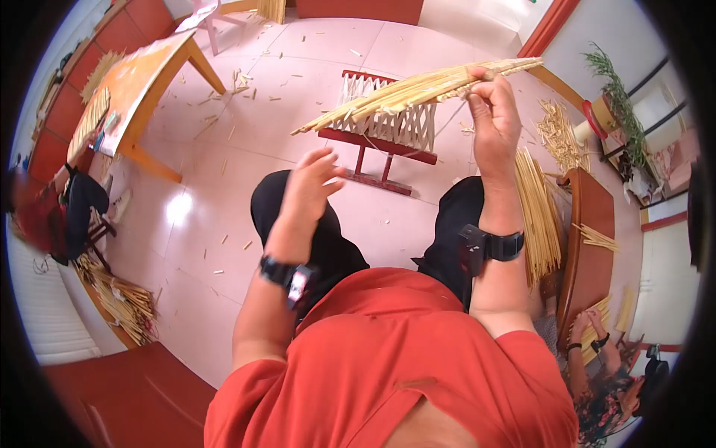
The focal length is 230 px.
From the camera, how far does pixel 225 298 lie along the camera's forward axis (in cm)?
75.1

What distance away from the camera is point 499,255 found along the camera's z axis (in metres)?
0.26

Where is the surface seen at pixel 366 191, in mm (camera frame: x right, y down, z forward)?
(33, -83, 834)

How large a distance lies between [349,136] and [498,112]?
431 millimetres

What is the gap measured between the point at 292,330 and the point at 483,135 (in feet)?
1.17

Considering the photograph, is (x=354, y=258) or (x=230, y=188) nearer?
(x=354, y=258)

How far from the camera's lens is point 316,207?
0.35 meters

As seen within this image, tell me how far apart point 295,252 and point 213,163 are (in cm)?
82.0

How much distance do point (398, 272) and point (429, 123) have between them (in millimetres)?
418

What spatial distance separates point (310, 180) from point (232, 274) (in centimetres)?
67.2

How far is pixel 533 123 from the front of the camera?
3.097 feet

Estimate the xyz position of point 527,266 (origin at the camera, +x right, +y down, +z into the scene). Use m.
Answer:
(0.733, 0.226, 0.764)

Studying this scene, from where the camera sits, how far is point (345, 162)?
90.5cm

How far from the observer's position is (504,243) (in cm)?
25.0

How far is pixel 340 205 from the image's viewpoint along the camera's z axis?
835 mm

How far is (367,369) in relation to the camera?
0.19 meters

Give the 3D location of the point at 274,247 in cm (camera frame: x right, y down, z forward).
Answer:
(-12.0, 4.9, 31.7)

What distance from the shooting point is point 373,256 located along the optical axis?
816mm

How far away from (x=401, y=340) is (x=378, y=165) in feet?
2.36
